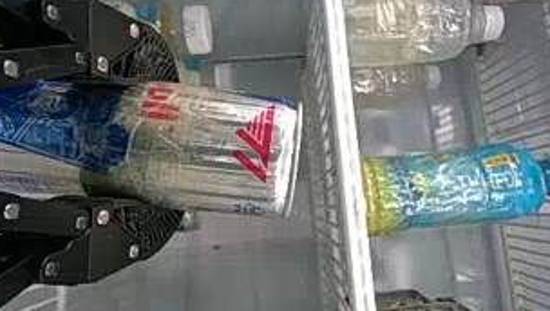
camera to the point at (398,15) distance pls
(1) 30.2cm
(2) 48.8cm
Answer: 1
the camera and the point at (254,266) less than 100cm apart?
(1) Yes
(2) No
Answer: 1
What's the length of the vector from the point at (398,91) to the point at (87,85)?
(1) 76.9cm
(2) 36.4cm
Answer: 2
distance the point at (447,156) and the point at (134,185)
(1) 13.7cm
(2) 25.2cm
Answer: 2
